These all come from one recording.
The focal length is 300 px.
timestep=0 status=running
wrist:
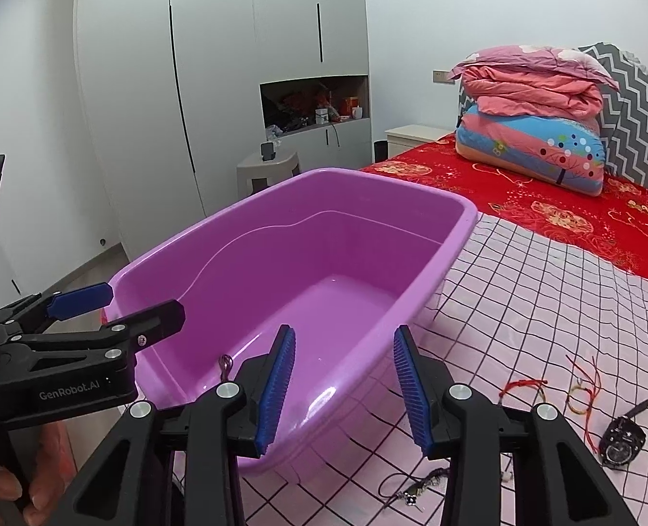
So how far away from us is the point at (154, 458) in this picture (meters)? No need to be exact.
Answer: 0.06m
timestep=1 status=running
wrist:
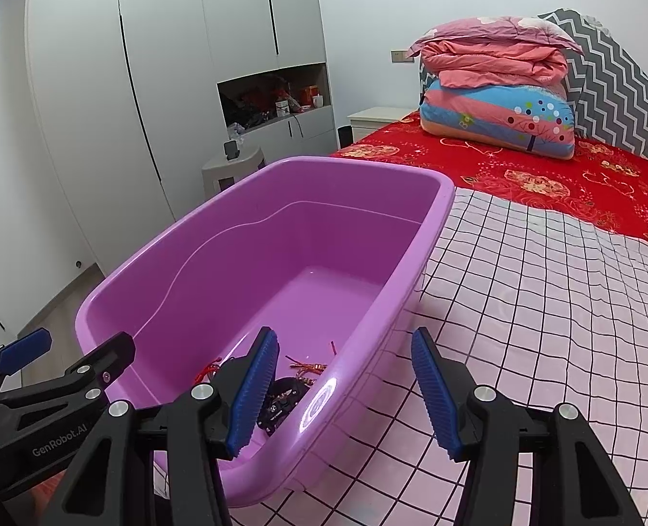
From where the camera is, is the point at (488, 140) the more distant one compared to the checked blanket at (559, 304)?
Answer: yep
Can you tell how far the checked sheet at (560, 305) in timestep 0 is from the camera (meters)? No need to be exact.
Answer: 0.40m
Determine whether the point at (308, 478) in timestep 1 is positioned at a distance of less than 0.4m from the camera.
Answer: yep
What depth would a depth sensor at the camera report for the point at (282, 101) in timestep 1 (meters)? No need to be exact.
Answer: 2.04m
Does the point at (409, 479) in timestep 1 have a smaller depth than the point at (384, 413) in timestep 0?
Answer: yep
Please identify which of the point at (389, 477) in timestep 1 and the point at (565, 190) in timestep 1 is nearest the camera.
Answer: the point at (389, 477) in timestep 1
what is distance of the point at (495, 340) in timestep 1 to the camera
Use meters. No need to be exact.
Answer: 0.33m
